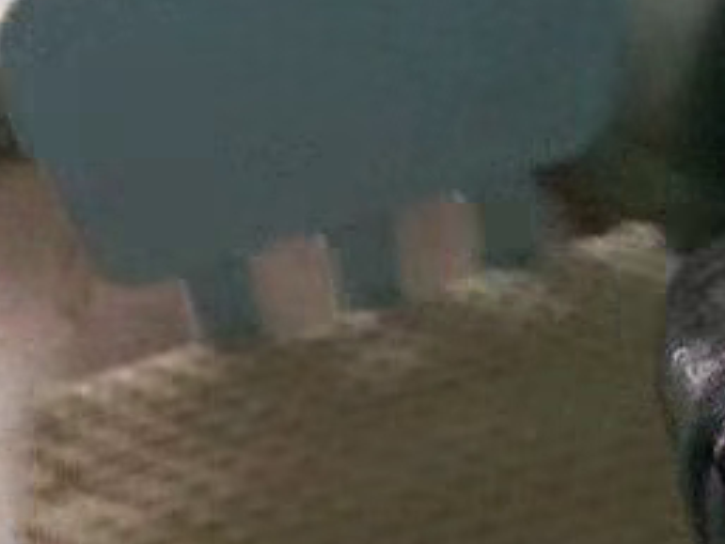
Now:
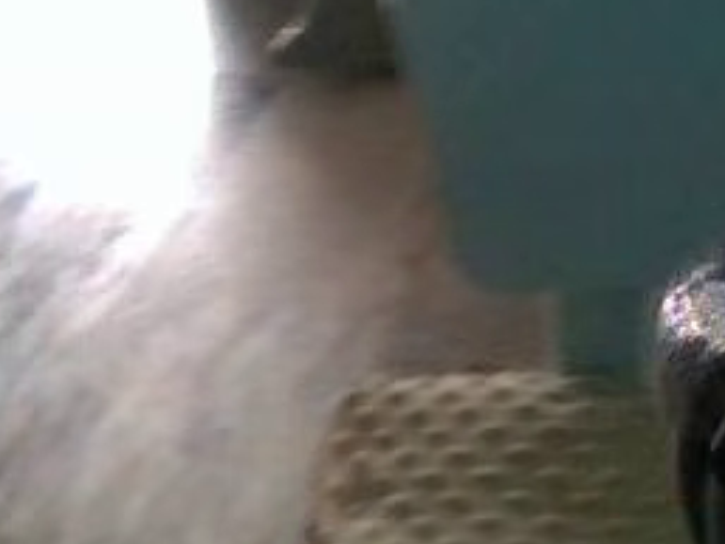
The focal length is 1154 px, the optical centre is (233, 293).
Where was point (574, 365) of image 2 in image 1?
[209, 332]
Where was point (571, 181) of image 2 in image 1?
[170, 183]
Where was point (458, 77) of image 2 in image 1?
[60, 115]
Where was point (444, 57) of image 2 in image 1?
[45, 101]
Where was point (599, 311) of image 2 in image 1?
[220, 285]
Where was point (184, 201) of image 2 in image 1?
out of view
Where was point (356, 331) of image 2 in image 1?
[34, 387]
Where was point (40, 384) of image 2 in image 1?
out of view
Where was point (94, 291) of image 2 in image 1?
out of view
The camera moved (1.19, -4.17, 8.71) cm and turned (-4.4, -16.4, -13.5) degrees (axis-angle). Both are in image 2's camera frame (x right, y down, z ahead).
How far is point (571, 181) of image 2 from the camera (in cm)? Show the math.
Match in image 1: (170, 183)
Lens distortion: small
Without the rotation = (170, 183) rotated by (4.4, 16.4, 13.5) degrees = (543, 116)
Disparity in y = 116 - 181 = -65 px
Pixels from centre = 116 - 293 = -177 px
Depth = (focal length × move down - pixels from centre × move ahead) / disparity = (1154 × (-4.17) - (-177) × 8.71) / (-65) = (-4812.18 - (-1541.67)) / (-65) = -3270.51 / (-65) = 50.3 cm
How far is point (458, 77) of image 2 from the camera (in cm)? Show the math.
Match in image 1: (60, 115)
Lens distortion: small
Without the rotation = (60, 115) rotated by (4.4, 16.4, 13.5) degrees = (448, 25)
Disparity in y = 25 - 77 = -52 px
Pixels from centre = 25 - 293 = -268 px
Depth = (focal length × move down - pixels from centre × move ahead) / disparity = (1154 × (-4.17) - (-268) × 8.71) / (-52) = (-4812.18 - (-2334.28)) / (-52) = -2477.9 / (-52) = 47.7 cm
